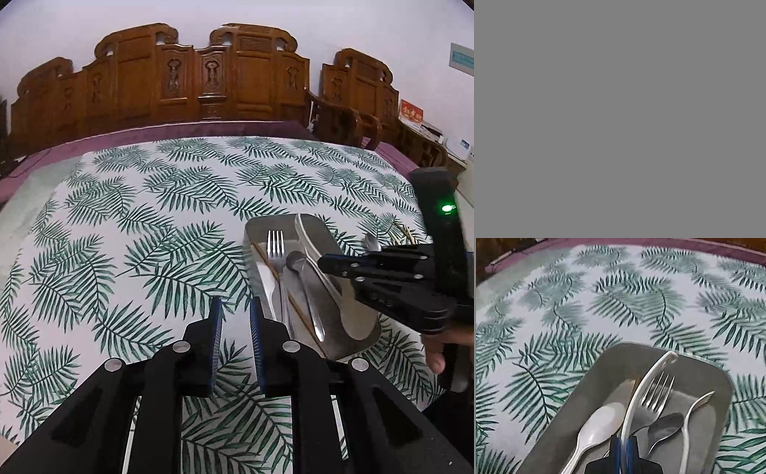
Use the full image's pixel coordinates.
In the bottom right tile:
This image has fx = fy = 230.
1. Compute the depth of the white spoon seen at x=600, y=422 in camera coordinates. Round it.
Approximately 20 cm.
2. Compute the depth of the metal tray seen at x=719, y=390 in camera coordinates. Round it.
Approximately 19 cm.
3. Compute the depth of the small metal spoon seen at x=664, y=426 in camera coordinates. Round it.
Approximately 20 cm.
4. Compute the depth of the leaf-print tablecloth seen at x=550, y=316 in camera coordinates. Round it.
Approximately 39 cm.
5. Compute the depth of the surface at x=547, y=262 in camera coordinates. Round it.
Approximately 65 cm.
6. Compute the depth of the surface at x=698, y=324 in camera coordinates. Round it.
Approximately 32 cm.
